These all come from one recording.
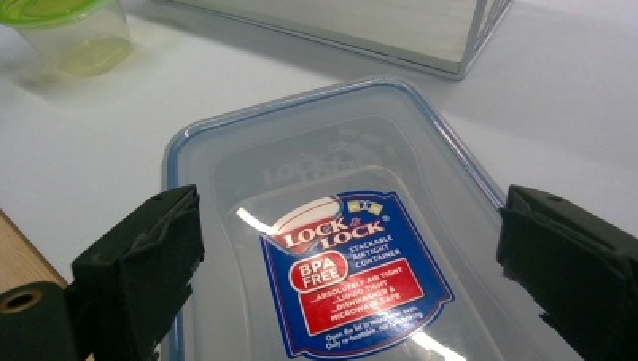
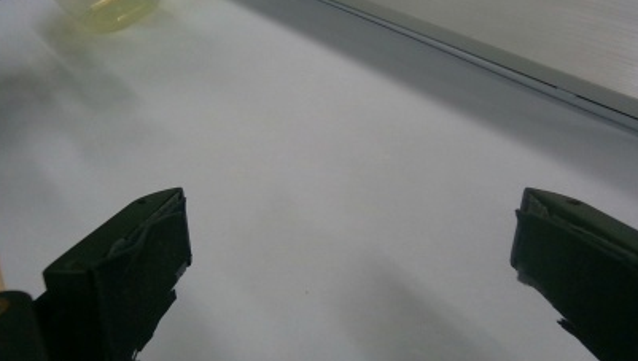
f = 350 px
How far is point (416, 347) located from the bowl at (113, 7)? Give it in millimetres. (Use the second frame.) 375
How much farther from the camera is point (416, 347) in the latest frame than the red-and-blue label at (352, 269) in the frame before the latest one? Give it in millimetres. 22
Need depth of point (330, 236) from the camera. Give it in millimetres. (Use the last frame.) 159
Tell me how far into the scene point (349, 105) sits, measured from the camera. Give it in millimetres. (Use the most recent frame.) 208
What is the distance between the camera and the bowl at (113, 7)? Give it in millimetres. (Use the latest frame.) 322
